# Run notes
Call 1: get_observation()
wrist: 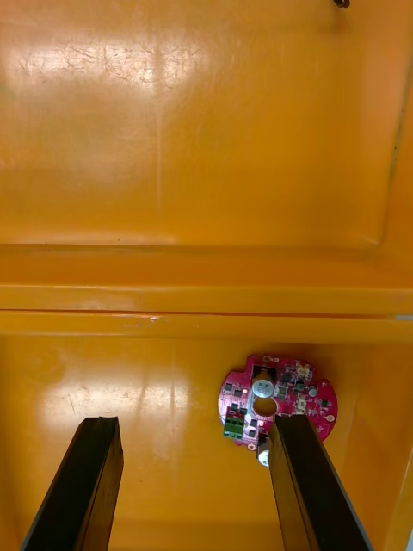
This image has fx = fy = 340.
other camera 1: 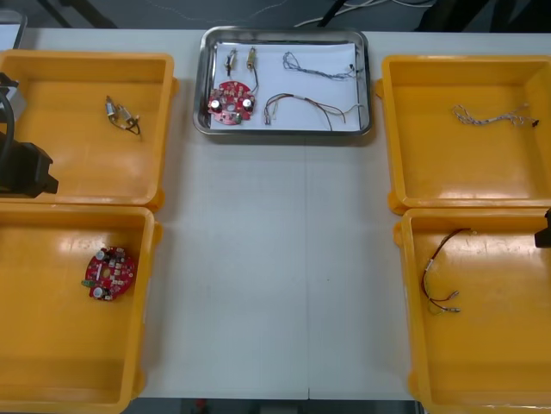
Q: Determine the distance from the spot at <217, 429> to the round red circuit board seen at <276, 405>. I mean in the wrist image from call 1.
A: Taking depth into account, the spot at <217, 429> and the round red circuit board seen at <276, 405> are 5.5 centimeters apart.
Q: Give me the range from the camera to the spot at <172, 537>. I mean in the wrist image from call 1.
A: The distance between the camera and the spot at <172, 537> comes out to 31.9 centimeters.
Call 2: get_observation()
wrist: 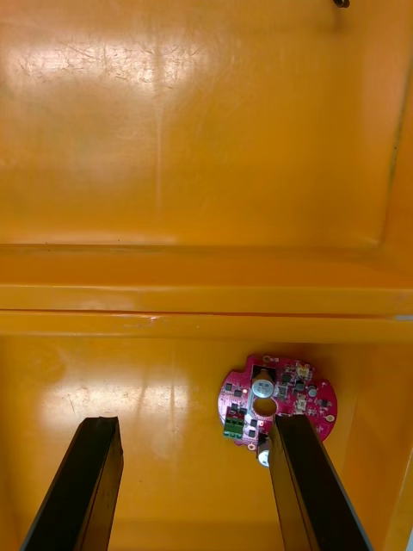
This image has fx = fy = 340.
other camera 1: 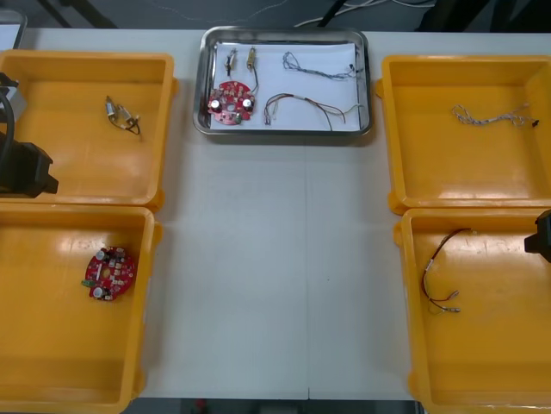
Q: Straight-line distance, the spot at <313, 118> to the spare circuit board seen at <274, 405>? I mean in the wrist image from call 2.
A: The distance from the spot at <313, 118> to the spare circuit board seen at <274, 405> is 20.9 centimeters.
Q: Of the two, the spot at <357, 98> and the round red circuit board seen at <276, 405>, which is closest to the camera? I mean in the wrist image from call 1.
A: Comparing the spot at <357, 98> with the round red circuit board seen at <276, 405>, the nearer to the camera is the spot at <357, 98>.
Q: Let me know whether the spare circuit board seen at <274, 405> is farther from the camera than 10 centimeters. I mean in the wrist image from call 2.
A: yes
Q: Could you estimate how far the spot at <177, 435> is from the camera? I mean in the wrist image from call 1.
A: Looking through the camera, the spot at <177, 435> is about 28.3 centimeters away.
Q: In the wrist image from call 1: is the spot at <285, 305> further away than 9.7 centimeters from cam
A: yes
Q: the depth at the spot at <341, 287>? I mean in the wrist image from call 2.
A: Looking through the camera, the spot at <341, 287> is about 17.5 centimeters away.
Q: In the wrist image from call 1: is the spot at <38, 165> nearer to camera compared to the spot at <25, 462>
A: yes
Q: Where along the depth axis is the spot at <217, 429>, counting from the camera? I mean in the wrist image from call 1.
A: Measured from the camera, the spot at <217, 429> is 28.1 centimeters away.
